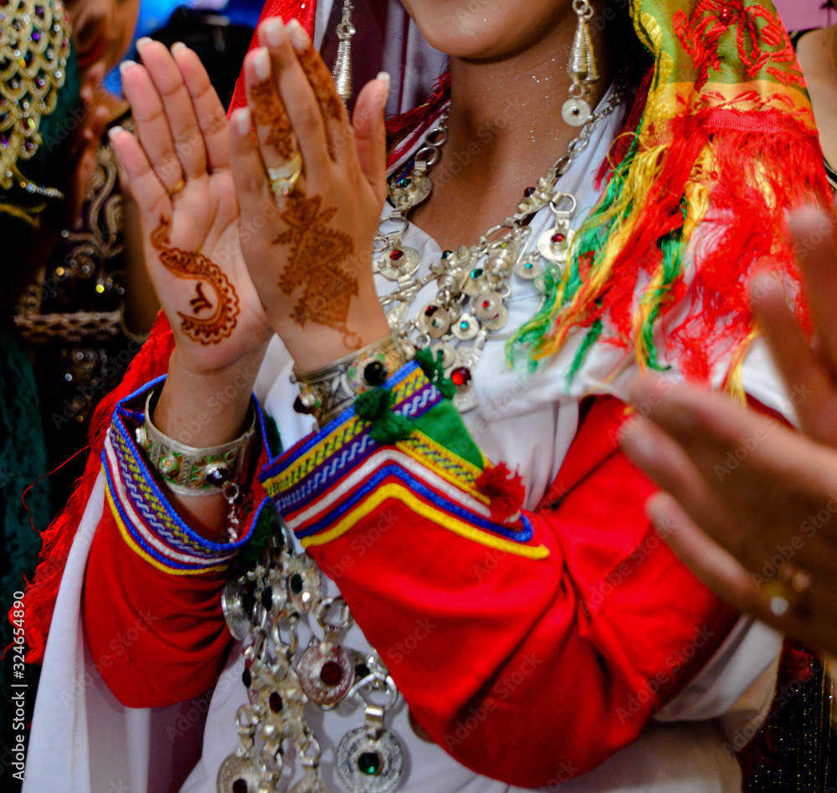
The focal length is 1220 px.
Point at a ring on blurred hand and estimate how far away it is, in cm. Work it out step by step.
Position in the image: (788, 590)
Edges: (770, 611), (803, 570)
Size in the image = √((803 − 770)² + (611 − 570)²) = 53 px
Actual size ≈ 2.2 cm
Distance = focal length × actual size / size in the image = 1220 × 2.2 / 53 = 50.6 cm
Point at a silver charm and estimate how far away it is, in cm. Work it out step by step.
Position in the image: (326, 673)
Edges: (325, 639), (326, 708)
Size in the image = √((326 − 325)² + (708 − 639)²) = 69 px
Actual size ≈ 4.0 cm
Distance = focal length × actual size / size in the image = 1220 × 4.0 / 69 = 70.7 cm
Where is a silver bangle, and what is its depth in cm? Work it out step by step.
Position in the image: (192, 459)
Edges: (137, 444), (243, 469)
Size in the image = √((243 − 137)² + (469 − 444)²) = 109 px
Actual size ≈ 6.3 cm
Distance = focal length × actual size / size in the image = 1220 × 6.3 / 109 = 70.5 cm
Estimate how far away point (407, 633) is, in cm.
63.4
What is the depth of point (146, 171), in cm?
66.6
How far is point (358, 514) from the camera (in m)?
0.625
